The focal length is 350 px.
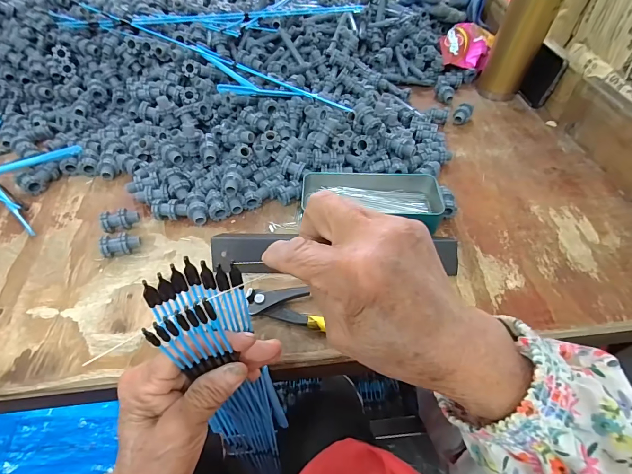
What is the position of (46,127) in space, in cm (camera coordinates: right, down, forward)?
(-38.8, -15.9, 50.0)

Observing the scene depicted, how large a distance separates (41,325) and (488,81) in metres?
0.682

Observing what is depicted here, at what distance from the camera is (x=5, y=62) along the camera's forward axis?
53.5 cm

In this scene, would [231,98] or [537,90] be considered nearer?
[231,98]

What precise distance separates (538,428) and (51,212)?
505mm

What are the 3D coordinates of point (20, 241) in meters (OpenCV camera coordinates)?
(-0.332, 0.006, 0.389)

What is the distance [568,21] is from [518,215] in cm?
190.4

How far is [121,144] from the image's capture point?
1.548 feet

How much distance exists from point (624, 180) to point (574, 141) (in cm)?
9.2

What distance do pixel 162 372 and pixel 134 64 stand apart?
1.614 ft

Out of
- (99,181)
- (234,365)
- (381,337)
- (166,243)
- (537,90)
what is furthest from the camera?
(537,90)

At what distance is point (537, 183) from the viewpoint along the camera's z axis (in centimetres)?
44.5

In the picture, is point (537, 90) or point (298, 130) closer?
point (298, 130)

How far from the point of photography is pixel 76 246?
384mm

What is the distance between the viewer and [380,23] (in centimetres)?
62.1

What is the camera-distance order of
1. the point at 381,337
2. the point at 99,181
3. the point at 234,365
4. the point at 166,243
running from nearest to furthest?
the point at 381,337 < the point at 234,365 < the point at 166,243 < the point at 99,181

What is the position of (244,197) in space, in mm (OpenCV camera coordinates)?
(-84, -47, 405)

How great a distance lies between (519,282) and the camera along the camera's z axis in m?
0.354

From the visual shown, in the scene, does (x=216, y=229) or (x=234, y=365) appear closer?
(x=234, y=365)

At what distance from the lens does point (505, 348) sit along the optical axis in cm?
18.1

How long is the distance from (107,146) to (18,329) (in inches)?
9.95

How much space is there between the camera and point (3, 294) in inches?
13.67

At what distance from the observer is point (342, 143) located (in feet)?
1.375
